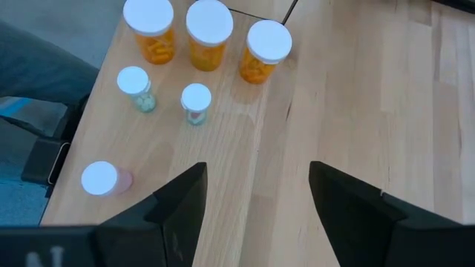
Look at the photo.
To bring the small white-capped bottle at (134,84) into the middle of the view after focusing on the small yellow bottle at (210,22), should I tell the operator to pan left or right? Left
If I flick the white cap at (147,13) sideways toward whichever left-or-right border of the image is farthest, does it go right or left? Right
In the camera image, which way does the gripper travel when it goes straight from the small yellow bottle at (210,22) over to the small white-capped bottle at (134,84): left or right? Left
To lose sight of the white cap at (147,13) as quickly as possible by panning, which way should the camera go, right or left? Right
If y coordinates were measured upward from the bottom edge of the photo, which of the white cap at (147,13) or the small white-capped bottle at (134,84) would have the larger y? The white cap
